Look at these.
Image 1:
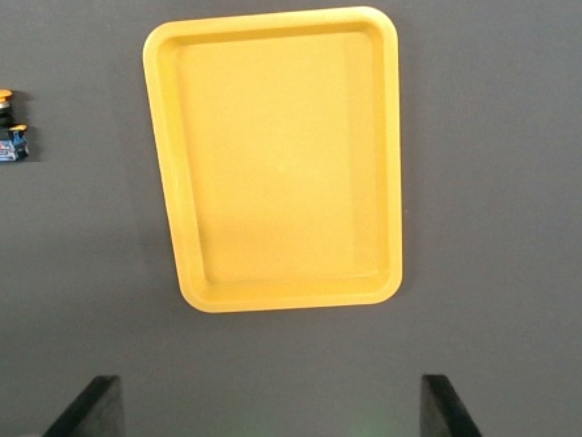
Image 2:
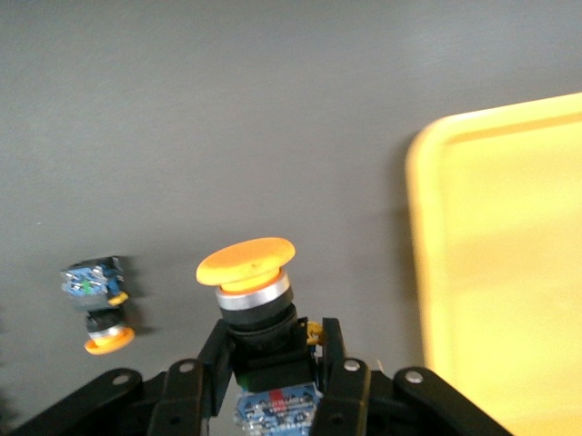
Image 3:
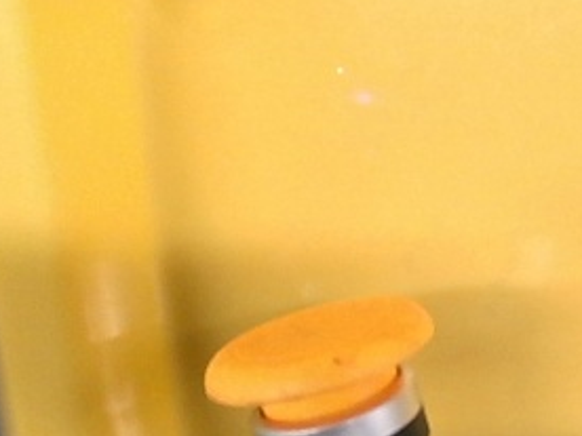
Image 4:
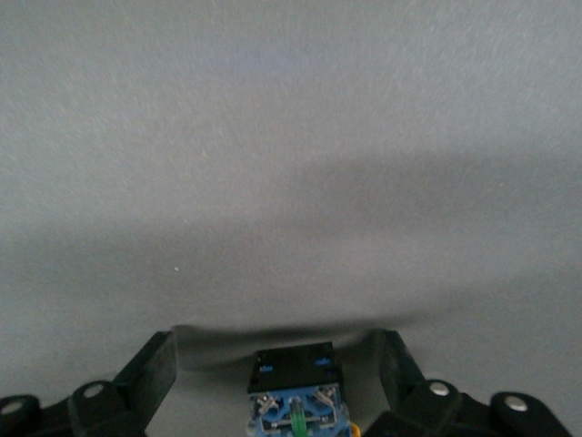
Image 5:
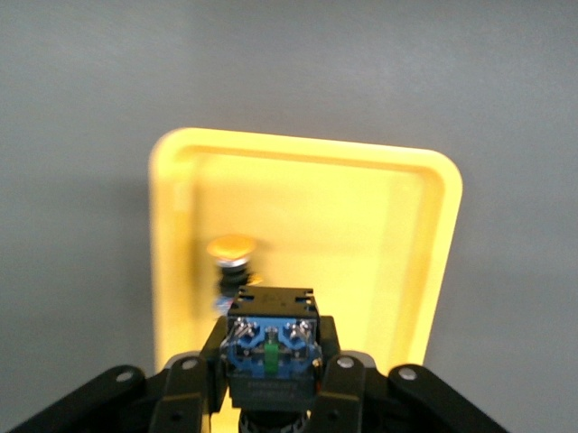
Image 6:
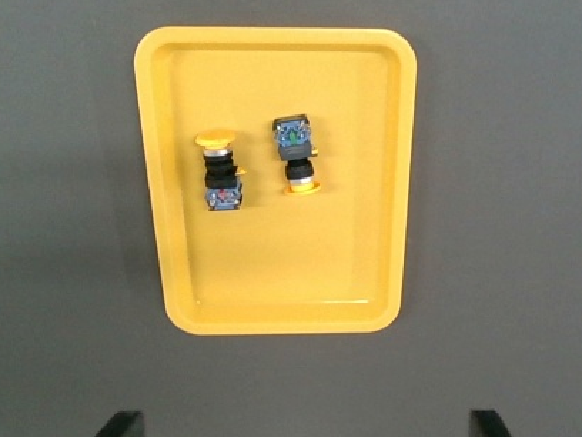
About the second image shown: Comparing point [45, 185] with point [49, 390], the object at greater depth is point [49, 390].
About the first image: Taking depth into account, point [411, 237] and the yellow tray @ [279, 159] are 18.5 centimetres apart.
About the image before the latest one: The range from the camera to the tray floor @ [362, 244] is 34.4 centimetres.
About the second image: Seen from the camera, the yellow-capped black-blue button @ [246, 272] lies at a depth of 14.0 centimetres.
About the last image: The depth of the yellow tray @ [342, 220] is 61.7 centimetres.
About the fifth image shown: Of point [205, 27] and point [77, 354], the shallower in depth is point [205, 27].
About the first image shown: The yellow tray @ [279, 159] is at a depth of 58.9 centimetres.
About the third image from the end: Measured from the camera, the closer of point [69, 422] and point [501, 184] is point [69, 422].
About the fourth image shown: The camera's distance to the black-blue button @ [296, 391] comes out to 12.8 centimetres.
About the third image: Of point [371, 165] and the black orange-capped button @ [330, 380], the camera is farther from point [371, 165].
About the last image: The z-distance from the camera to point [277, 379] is 70.2 centimetres.
